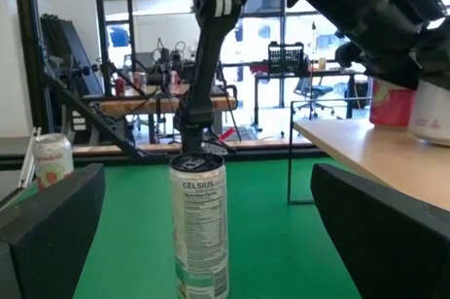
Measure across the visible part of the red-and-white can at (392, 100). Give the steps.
Real size ≈ 6.0 cm
Opposite edges: (389, 127), (394, 84)
Apparent size = √((394 - 389)² + (127 - 84)²) = 43 px
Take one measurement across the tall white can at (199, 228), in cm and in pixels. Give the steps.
Real size ≈ 4.8 cm
Opposite edges: (174, 229), (226, 227)
Apparent size = √((226 - 174)² + (229 - 227)²) = 52 px
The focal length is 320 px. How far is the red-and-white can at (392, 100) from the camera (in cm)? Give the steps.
Distance = focal length · real size / apparent size = 320 · 6.0 / 43 = 44.7 cm
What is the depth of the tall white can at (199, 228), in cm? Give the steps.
Distance = focal length · real size / apparent size = 320 · 4.8 / 52 = 29.5 cm
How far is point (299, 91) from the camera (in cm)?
395.2
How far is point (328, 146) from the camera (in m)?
0.385
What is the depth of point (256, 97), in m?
3.985
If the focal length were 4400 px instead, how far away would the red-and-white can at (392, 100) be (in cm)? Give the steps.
Distance = focal length · real size / apparent size = 4400 · 6.0 / 43 = 614.0 cm
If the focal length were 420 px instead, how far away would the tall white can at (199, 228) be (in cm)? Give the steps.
Distance = focal length · real size / apparent size = 420 · 4.8 / 52 = 38.8 cm
